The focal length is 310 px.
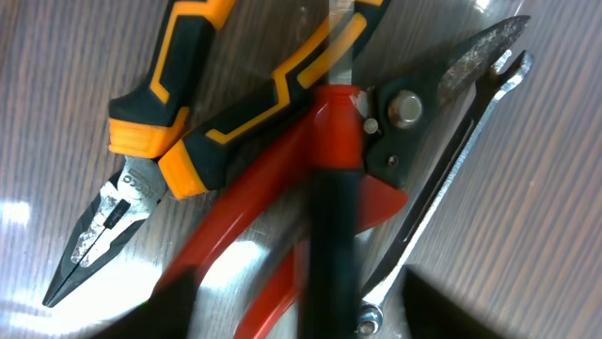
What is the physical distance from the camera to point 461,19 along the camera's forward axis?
122 mm

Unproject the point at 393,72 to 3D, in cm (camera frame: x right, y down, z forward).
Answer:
(3.6, -3.9, 12.1)

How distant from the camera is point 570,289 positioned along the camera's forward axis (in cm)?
17.0

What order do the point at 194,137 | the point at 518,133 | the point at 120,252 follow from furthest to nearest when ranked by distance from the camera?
1. the point at 518,133
2. the point at 120,252
3. the point at 194,137

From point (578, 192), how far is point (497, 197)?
1.95 inches

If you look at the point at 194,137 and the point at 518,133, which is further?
the point at 518,133

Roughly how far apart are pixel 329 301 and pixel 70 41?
0.374ft

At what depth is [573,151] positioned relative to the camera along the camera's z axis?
148 millimetres

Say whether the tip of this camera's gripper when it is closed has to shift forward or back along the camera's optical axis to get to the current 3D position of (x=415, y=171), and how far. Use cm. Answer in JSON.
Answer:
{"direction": "forward", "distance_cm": 3.7}

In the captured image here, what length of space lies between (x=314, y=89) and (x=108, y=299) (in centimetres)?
11.4

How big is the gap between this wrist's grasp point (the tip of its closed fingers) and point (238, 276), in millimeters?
43

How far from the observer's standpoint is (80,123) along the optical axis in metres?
0.105

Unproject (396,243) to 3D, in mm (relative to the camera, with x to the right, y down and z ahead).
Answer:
(43, 33, 139)

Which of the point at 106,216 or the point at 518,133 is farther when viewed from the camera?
the point at 518,133

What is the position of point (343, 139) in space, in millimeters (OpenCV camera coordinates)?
(12, -9, 90)

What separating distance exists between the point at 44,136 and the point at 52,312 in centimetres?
6.9

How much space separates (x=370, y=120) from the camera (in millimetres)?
104

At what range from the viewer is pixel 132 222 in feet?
0.336

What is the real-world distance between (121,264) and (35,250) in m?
0.030

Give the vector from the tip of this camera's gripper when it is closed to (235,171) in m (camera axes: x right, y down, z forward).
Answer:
(-0.022, -0.033, 0.012)

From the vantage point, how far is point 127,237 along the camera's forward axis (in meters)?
0.105

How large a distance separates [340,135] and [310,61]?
0.94 inches

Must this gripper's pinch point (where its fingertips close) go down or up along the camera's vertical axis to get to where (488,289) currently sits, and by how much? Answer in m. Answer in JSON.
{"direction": "down", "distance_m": 0.028}

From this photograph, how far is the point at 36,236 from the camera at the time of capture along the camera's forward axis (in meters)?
0.110

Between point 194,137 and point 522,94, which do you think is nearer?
point 194,137

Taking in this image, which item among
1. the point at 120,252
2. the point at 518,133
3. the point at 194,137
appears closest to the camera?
the point at 194,137

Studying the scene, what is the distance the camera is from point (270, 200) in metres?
0.103
